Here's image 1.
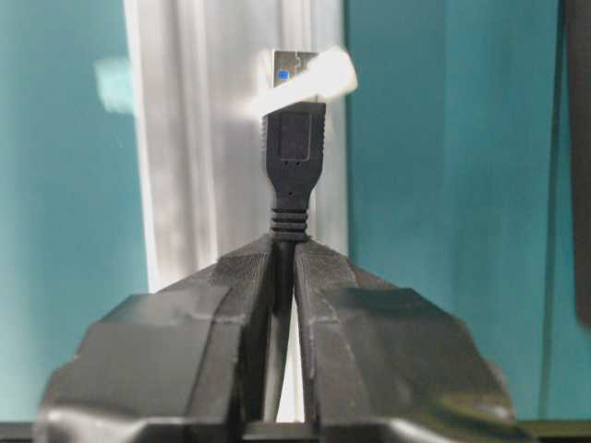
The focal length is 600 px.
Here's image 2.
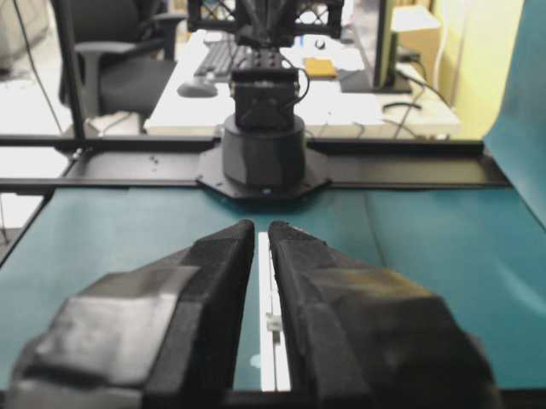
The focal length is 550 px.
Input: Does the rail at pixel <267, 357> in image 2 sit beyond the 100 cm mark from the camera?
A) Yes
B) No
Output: B
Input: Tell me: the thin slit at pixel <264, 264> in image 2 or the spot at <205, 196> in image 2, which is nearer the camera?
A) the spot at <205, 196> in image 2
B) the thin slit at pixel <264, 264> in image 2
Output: B
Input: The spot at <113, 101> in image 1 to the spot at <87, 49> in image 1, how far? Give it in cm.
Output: 1.7 cm
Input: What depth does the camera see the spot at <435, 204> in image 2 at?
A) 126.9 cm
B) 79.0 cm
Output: B
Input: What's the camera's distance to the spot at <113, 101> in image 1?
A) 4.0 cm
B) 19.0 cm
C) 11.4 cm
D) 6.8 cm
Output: B
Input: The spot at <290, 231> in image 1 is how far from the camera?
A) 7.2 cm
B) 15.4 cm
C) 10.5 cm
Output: B
